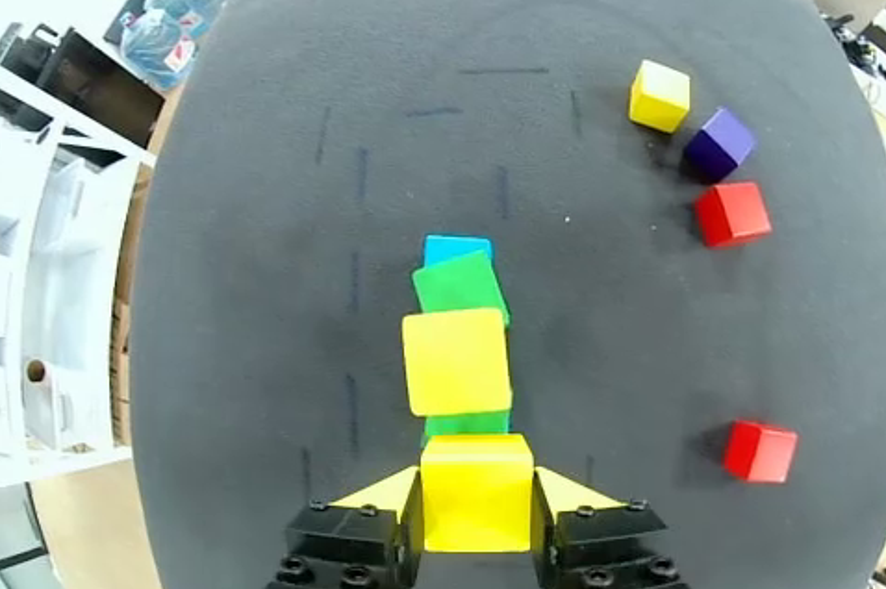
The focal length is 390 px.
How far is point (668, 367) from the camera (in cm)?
19.5
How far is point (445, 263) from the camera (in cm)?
14.8
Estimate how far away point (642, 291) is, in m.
0.199
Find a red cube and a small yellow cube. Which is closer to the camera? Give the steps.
Red cube: pixel (760, 451), depth ≈ 15.8 cm
Small yellow cube: pixel (455, 349), depth ≈ 11.7 cm
Depths: 11.7 < 15.8
Closer: small yellow cube
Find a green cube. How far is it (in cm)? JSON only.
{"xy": [460, 284], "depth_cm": 14.7}
